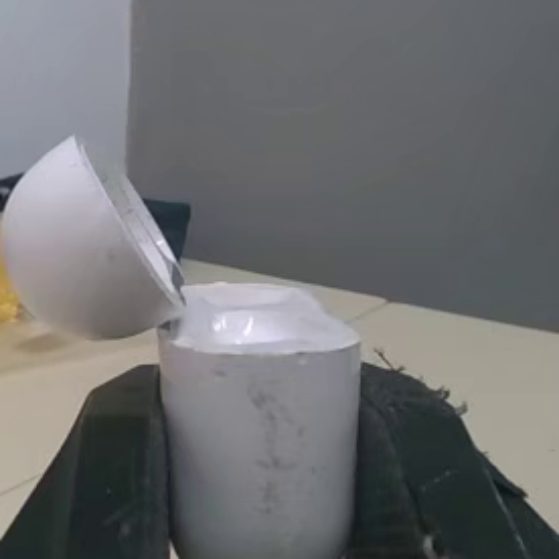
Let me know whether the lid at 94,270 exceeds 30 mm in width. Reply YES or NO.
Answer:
NO
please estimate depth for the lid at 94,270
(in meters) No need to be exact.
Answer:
0.08
